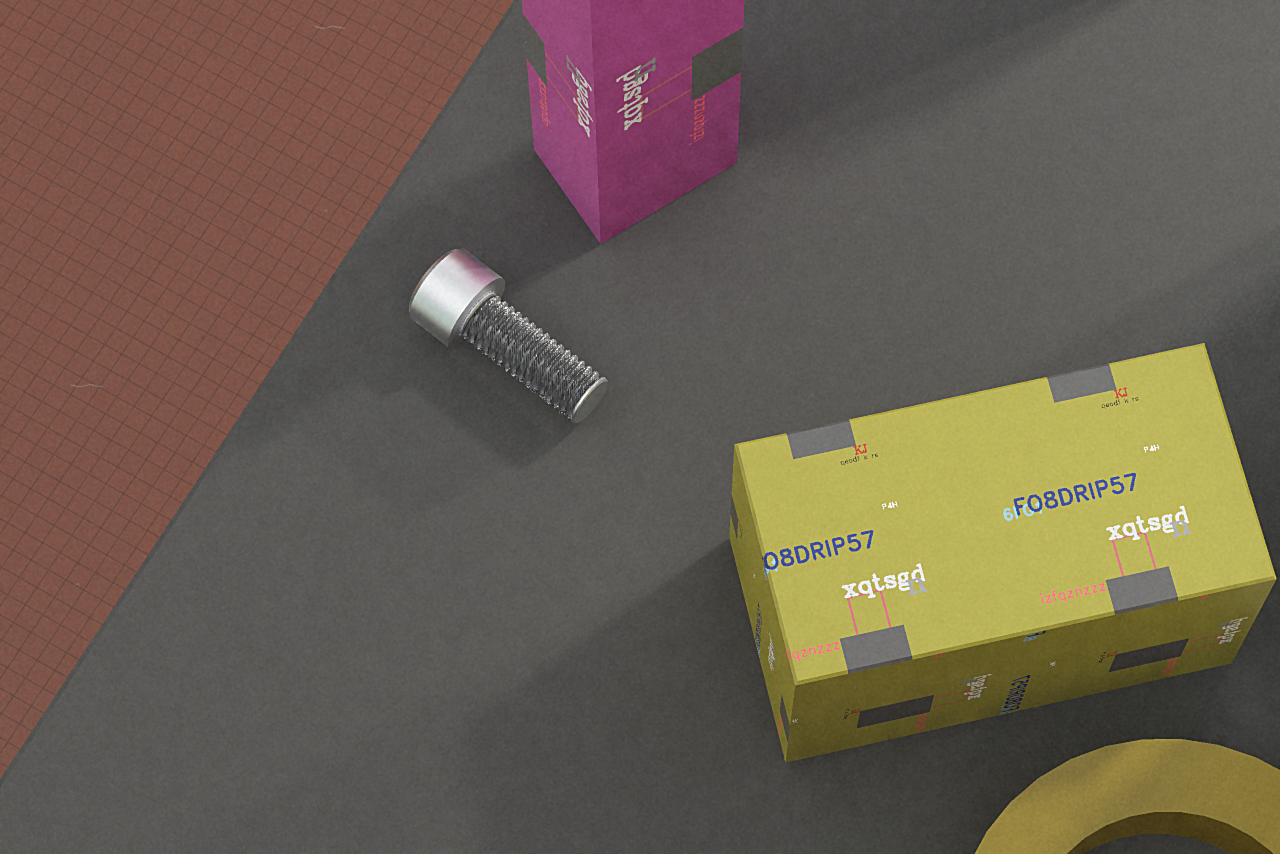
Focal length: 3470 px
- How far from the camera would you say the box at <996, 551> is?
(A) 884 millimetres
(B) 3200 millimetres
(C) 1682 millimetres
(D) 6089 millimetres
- A
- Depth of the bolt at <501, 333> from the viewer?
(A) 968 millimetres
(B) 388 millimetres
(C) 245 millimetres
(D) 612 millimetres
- A
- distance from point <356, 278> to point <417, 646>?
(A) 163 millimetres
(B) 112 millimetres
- B
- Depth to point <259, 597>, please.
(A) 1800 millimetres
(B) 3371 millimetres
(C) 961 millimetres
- C
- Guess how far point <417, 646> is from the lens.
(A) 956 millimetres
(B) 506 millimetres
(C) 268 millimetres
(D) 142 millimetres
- A
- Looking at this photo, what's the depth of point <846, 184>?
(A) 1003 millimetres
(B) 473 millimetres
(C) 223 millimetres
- A
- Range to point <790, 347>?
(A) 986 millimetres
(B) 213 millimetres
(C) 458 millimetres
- A
